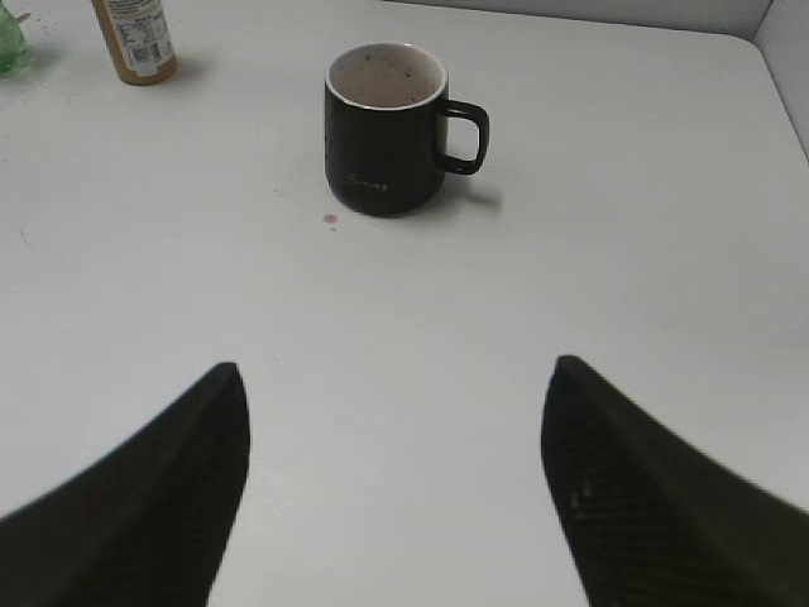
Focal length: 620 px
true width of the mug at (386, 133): 11 centimetres.
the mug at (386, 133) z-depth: 39 centimetres.
